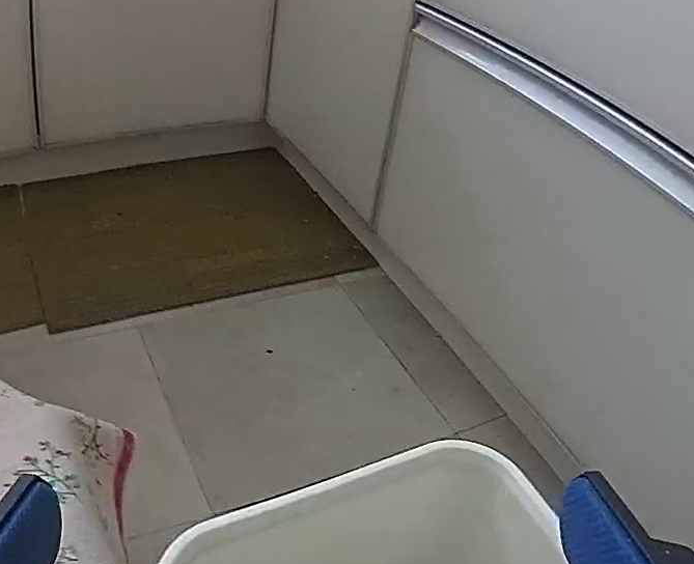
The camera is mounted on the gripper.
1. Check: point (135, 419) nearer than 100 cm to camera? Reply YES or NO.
YES
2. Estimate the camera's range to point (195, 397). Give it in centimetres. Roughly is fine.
72
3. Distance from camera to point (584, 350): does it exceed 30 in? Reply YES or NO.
NO
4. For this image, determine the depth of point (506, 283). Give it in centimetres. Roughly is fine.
66
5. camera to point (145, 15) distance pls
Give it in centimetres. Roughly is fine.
91
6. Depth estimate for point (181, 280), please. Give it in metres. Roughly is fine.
0.88
